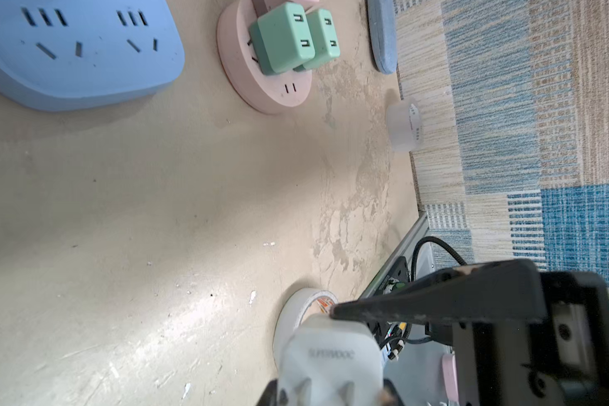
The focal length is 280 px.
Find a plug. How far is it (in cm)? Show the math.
Pixel: (331, 376)
Edges: (278, 387), (382, 387)
Span in the image = 382 - 278 = 104 px
True span ≈ 3.1 cm
Distance = focal length * true span / span in the image = 280 * 3.1 / 104 = 8.3 cm
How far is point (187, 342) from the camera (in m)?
0.211
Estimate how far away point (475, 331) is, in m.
0.141
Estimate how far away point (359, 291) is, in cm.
42.2
